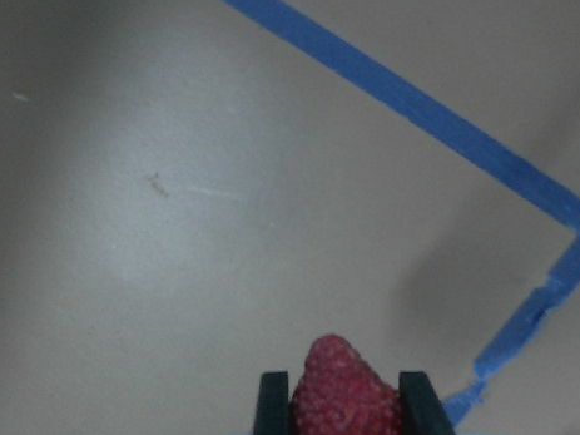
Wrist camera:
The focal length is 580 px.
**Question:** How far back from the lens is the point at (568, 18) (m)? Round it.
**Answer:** 0.17 metres

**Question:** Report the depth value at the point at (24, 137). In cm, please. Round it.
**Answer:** 21 centimetres

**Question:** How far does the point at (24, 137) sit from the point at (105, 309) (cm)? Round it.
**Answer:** 7 centimetres

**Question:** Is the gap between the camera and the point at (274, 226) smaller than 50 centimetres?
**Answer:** Yep

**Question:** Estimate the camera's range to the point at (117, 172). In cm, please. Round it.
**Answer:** 21 centimetres

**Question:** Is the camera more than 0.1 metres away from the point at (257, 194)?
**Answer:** Yep

